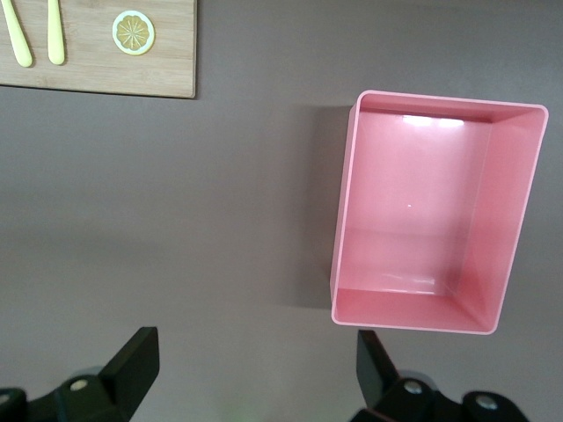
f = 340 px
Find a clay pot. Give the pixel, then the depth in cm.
Clay pot not found.

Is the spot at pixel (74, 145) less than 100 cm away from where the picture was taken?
Yes.

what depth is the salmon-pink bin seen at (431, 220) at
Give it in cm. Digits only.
54.9

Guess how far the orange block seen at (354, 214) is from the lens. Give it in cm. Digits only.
Not visible.

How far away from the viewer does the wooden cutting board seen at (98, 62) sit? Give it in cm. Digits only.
49.2

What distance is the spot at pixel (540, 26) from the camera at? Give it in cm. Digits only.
48.4

